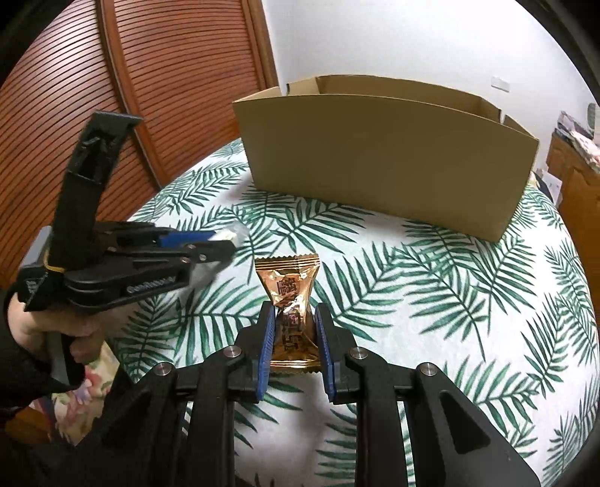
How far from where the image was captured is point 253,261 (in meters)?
0.211

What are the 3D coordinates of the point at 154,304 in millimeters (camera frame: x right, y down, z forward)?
(-134, 54, 190)

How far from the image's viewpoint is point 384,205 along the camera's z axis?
22.3 centimetres

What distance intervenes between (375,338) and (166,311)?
177mm

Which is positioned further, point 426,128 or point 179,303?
point 179,303

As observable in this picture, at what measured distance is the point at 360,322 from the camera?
6.08 inches

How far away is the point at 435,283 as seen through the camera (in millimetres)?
164

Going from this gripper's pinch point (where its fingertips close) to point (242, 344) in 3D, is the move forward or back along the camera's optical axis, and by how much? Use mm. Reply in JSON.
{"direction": "back", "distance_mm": 46}

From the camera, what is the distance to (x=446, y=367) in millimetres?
116

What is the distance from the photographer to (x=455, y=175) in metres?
0.158

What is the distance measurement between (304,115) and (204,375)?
0.210 meters

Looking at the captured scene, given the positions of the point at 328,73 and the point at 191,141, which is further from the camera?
the point at 328,73

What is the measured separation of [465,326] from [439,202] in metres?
0.117

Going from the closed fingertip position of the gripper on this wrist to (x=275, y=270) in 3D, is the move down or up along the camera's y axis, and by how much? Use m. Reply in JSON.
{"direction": "up", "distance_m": 0.025}

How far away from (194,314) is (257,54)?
1.225 meters

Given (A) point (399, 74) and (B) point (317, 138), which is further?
(A) point (399, 74)

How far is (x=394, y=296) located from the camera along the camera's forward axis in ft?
0.537

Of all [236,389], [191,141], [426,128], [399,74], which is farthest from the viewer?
[399,74]

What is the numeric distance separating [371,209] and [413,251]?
69mm

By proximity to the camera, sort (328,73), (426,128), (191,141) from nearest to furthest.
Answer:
(426,128), (191,141), (328,73)

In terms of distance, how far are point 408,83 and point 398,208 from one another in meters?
0.252

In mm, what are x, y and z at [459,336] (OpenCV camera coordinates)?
(122, 65, 129)

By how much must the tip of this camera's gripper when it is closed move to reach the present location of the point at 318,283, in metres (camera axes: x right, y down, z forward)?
(0.019, -0.009, 0.055)

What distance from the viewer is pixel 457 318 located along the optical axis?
5.46 inches

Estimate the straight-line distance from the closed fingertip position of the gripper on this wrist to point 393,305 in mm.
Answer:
80

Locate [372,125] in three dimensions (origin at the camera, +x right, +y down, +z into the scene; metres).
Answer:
(0.066, -0.103, 0.166)

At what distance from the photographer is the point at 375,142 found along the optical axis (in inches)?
6.96
